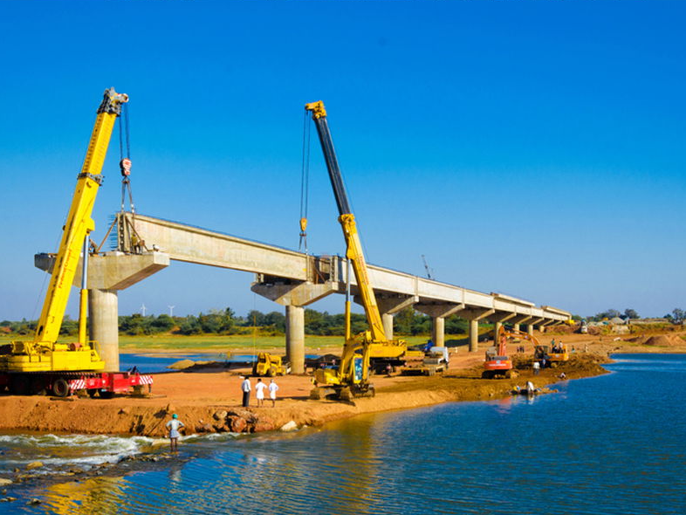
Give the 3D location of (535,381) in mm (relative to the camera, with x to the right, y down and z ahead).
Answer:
(13856, 8895, 51982)

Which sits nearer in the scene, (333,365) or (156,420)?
(156,420)

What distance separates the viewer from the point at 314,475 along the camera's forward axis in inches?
851

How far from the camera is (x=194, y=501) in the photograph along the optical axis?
1884 centimetres

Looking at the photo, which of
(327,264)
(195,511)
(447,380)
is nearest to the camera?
(195,511)

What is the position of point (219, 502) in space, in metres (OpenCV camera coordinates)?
(-3.23, 6.40, 18.84)

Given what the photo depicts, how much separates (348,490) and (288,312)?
38588mm

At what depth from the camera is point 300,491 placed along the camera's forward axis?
1975 cm

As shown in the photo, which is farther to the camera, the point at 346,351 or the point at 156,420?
the point at 346,351

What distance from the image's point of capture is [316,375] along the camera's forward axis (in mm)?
35816

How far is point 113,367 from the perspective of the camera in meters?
39.7

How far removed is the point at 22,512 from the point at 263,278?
41.2m

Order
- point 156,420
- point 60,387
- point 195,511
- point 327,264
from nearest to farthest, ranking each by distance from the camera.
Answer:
point 195,511 < point 156,420 < point 60,387 < point 327,264

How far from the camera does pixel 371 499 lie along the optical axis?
1902cm

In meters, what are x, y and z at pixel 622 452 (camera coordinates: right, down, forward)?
(10.04, 7.00, 25.92)

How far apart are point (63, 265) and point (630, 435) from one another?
2715 centimetres

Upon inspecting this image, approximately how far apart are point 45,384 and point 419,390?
20.4 m

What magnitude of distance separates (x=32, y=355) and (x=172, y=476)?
1628 centimetres

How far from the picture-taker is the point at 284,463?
76.1 feet

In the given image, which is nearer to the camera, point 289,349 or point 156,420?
point 156,420

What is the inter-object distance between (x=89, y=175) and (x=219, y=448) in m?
17.4

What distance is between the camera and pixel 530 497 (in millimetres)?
19582

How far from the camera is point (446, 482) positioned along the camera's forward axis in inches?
833
